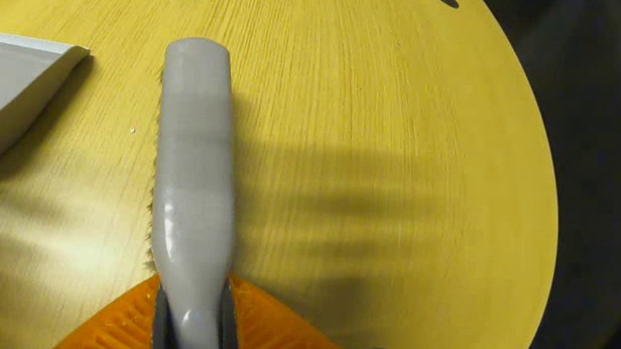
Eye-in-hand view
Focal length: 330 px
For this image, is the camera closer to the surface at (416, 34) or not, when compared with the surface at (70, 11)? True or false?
False
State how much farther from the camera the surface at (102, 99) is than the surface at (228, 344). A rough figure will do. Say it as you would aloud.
Seven centimetres
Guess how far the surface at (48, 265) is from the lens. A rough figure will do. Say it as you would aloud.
Twelve centimetres
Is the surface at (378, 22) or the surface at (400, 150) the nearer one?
The surface at (400, 150)
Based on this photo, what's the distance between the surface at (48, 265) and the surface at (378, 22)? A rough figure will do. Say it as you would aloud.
Thirty-two centimetres
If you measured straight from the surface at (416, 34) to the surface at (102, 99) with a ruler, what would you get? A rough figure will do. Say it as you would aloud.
Twenty-seven centimetres
